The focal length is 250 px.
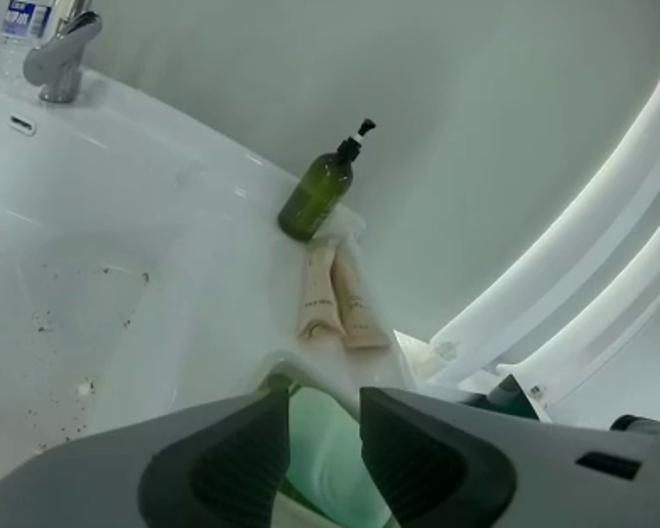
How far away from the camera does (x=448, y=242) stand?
2.489 feet

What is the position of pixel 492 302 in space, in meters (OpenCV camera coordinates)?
(0.648, 0.154, 0.917)

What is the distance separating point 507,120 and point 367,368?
2.355 ft

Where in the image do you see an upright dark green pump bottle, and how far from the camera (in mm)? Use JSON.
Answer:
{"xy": [319, 193], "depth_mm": 317}

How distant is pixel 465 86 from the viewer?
1.606 ft

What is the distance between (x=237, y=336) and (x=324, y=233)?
0.24 meters

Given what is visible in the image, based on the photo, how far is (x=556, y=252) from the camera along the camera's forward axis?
0.77 m

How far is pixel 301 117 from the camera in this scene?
49.9 centimetres

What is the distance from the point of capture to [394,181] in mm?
618

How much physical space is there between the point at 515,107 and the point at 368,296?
0.67 metres

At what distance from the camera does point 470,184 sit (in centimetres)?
65.0

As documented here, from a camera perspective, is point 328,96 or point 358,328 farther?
point 328,96

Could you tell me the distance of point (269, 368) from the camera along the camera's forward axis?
0.17m

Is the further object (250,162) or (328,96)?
(328,96)

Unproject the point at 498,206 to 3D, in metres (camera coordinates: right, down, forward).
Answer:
(0.526, -0.181, 0.705)

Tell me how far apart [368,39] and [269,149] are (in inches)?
12.33

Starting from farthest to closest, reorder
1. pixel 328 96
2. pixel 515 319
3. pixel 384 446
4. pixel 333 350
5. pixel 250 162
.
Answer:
pixel 515 319, pixel 328 96, pixel 250 162, pixel 333 350, pixel 384 446

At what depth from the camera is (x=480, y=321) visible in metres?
0.93
